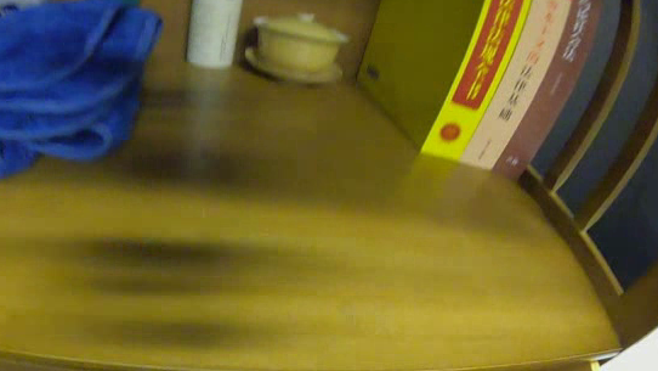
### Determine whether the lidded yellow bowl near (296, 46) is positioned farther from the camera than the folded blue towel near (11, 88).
yes

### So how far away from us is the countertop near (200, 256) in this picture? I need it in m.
about 0.151 m

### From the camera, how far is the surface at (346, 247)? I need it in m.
about 0.182 m

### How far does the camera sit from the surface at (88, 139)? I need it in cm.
about 17.8 cm

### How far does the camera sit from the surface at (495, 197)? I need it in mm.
about 291 mm

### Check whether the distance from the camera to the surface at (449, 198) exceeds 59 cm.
no

